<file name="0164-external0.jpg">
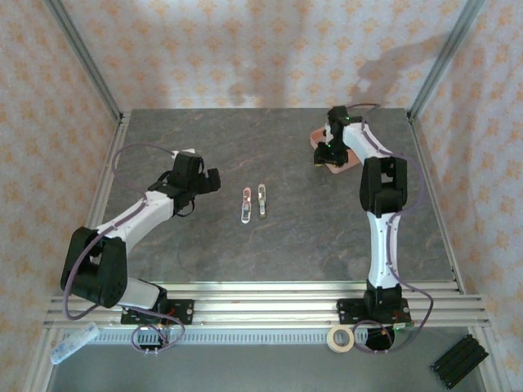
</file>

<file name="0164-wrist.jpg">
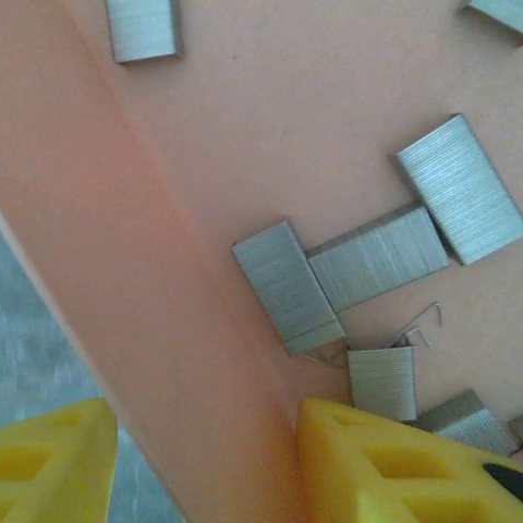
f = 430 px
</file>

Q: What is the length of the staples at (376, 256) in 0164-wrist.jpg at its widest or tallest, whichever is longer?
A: 2.4 centimetres
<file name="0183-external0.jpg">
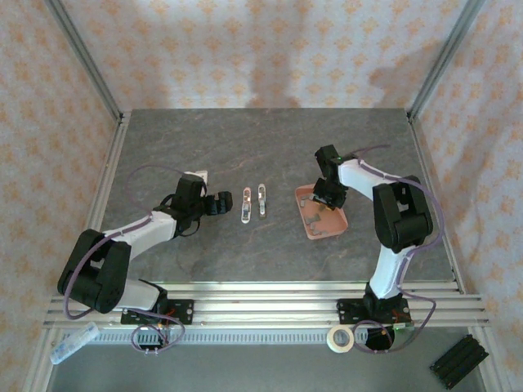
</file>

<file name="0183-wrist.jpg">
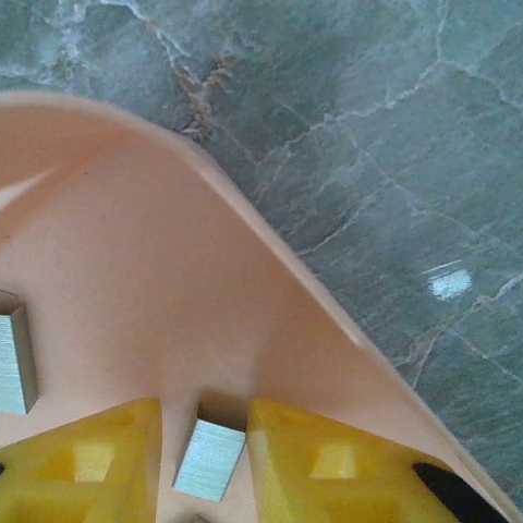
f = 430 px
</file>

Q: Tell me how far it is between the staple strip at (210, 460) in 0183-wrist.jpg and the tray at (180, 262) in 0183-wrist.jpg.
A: 4.7 centimetres
